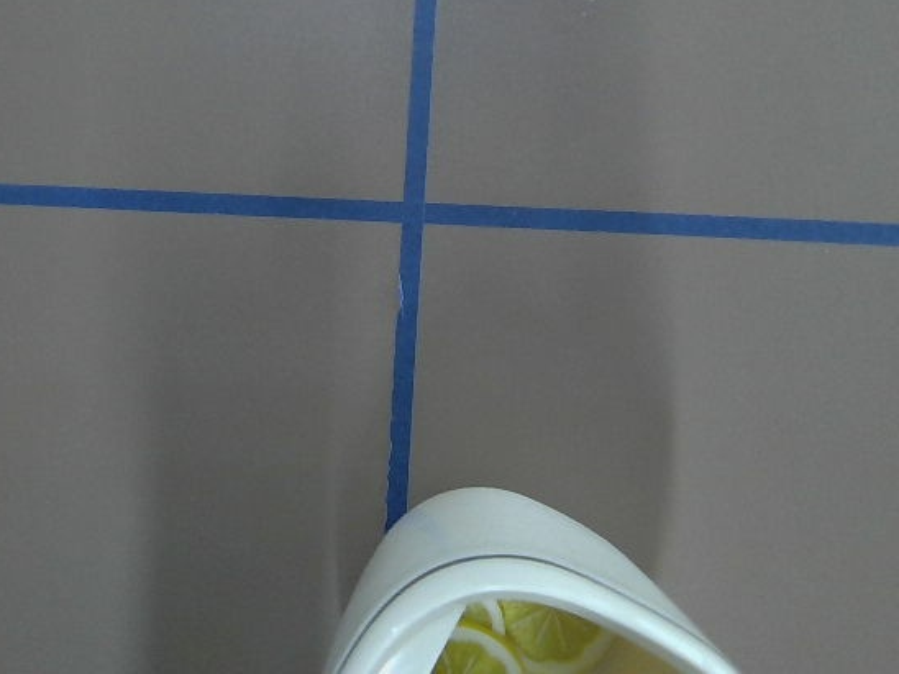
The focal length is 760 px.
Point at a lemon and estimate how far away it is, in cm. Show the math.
Pixel: (558, 642)
Edges: (507, 637), (611, 637)
Span in pixels = 611 − 507 = 104 px
Physical span ≈ 4.5 cm
Distance = focal length × physical span ÷ span in pixels = 760 × 4.5 ÷ 104 = 32.9 cm
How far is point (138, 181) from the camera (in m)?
0.365
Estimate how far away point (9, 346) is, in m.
0.365
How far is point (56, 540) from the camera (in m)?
0.360
